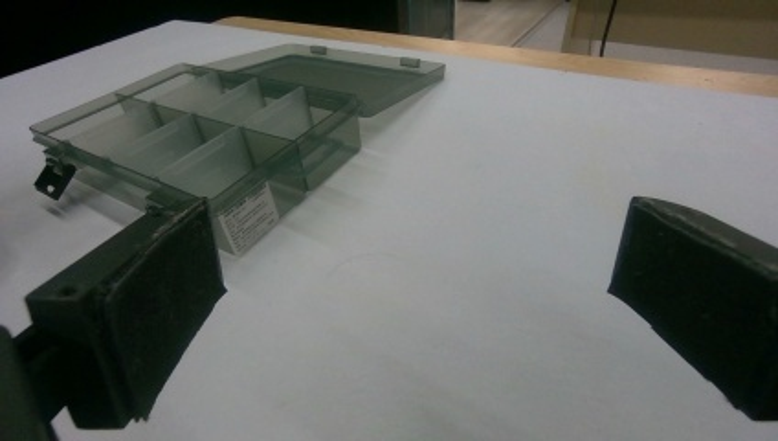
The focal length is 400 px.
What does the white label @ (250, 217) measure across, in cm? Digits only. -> 3.4
